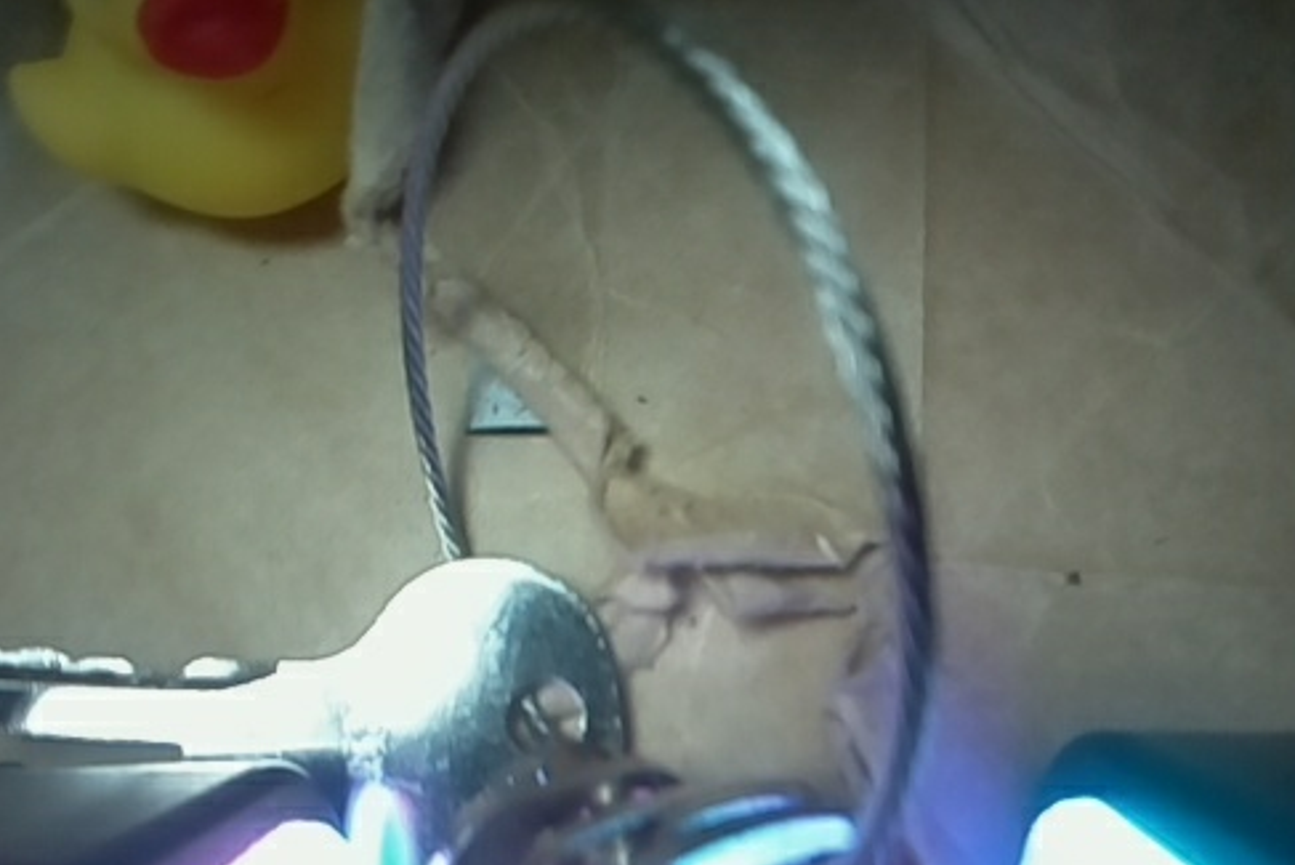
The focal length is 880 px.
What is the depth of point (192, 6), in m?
0.06
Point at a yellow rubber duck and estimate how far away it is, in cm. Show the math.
Location: (198, 89)
Edge pixels: (71, 11), (356, 51)
Span in pixels = √((356 − 71)² + (51 − 11)²) = 288 px
Real span ≈ 2.0 cm
Depth = focal length × real span / span in pixels = 880 × 2.0 / 288 = 6.1 cm
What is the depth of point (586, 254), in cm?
7.6
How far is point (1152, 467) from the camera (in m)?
0.07
